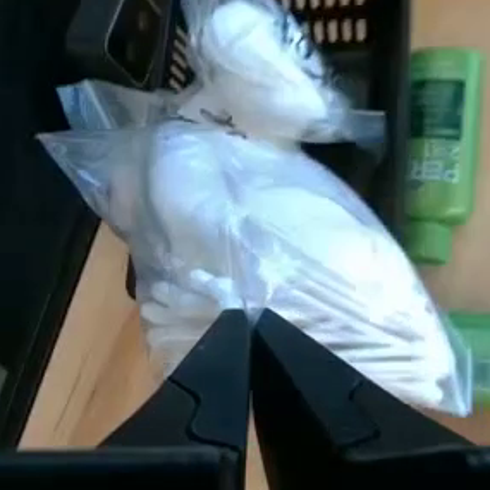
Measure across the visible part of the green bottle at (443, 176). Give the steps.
Real size: about 9.7 cm
Endpoints: (440, 262), (448, 48)
Apparent size = sqrt((448 - 440)^2 + (262 - 48)^2) = 214 px
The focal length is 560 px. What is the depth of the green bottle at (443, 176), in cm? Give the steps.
Depth = focal length * real size / apparent size = 560 * 9.7 / 214 = 25.4 cm
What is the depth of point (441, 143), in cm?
24.1
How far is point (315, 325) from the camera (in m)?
0.138
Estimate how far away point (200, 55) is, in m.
0.205
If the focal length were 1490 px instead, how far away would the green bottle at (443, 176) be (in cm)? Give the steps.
Depth = focal length * real size / apparent size = 1490 * 9.7 / 214 = 67.5 cm
